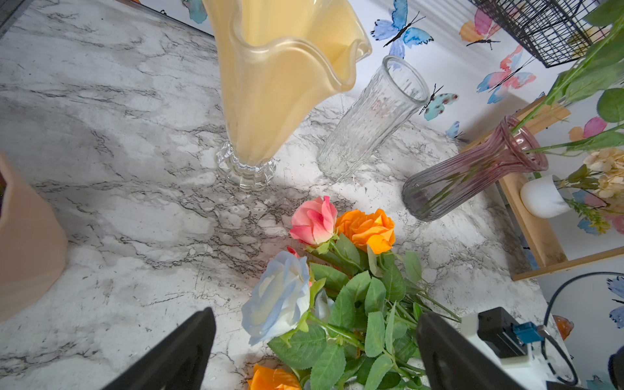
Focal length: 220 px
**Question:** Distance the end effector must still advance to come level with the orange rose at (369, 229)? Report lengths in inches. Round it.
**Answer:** 7 inches

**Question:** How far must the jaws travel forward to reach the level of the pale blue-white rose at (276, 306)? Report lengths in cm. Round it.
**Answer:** 6 centimeters

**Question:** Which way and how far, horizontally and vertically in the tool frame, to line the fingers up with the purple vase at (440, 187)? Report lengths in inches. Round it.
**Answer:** right: 9 inches, then down: 3 inches

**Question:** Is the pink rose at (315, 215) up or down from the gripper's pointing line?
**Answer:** down

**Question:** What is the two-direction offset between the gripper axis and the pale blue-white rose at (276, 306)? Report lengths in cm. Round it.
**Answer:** left: 3 centimeters, then down: 7 centimeters

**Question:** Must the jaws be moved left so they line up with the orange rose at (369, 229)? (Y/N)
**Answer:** N

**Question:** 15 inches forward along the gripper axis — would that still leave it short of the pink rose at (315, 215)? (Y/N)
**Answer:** N

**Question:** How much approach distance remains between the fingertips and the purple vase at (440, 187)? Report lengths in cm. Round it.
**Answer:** 31 centimeters

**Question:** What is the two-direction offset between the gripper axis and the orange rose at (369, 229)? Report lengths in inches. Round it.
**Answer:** right: 3 inches, then down: 3 inches

